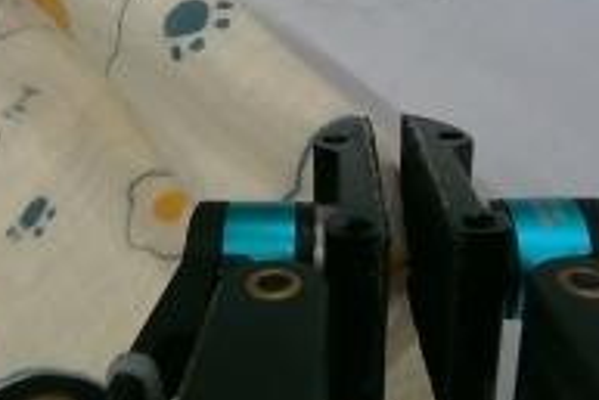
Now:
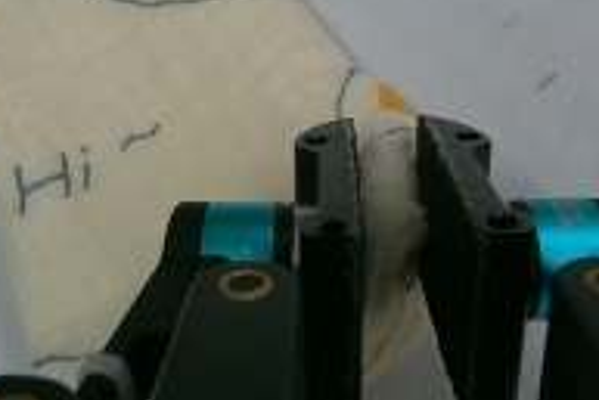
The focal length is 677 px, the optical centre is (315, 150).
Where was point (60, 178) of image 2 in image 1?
hidden
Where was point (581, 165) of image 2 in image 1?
hidden
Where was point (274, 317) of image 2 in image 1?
on the gripper
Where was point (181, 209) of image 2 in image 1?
on the gripper
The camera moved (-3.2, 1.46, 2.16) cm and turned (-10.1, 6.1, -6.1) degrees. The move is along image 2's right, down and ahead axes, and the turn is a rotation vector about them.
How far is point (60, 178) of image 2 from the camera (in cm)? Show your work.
Match in image 1: hidden, so can't triangulate
Estimated depth ≈ 12.0 cm
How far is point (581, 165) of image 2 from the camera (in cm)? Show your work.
Match in image 1: hidden, so can't triangulate
Estimated depth ≈ 11.7 cm
